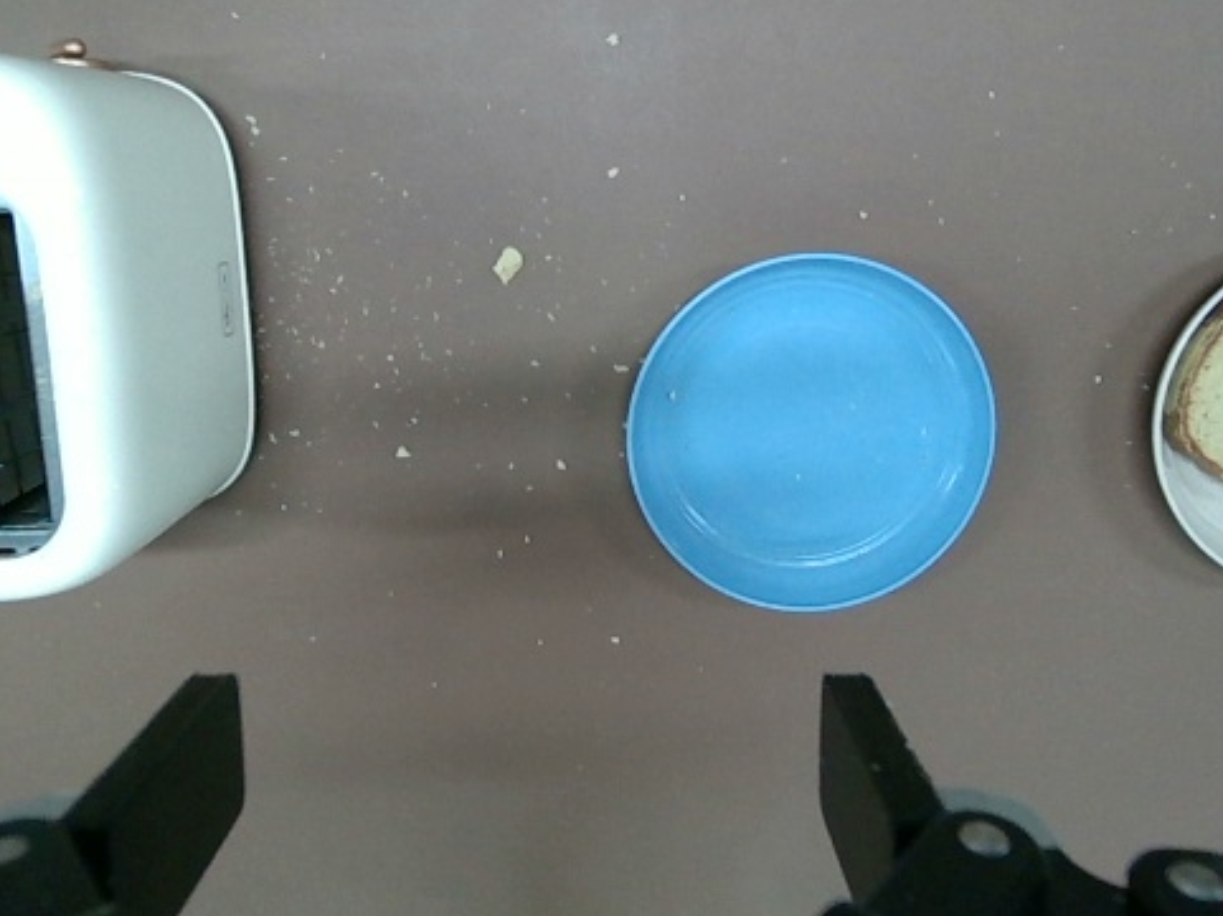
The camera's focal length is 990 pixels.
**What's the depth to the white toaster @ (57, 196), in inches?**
14.7 in

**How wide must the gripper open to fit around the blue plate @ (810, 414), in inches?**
7.8 in

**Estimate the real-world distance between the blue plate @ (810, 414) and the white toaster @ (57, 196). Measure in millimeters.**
380 mm

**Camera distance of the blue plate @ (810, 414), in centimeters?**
54.4 cm

